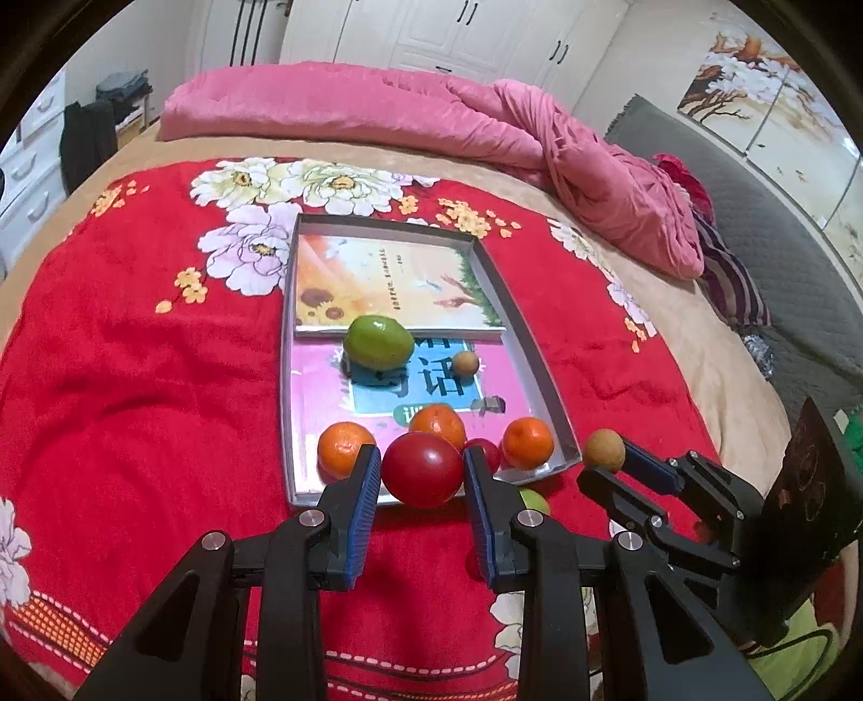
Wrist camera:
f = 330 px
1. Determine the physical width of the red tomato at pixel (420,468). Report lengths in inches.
approx. 1.2 inches
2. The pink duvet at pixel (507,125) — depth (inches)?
approx. 25.6 inches
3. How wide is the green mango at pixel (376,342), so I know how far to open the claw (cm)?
approx. 5.1 centimetres
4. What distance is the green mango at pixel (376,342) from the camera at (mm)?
approx. 242 millimetres
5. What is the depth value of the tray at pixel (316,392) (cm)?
approx. 24.2 centimetres
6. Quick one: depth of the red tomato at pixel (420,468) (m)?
approx. 0.111 metres
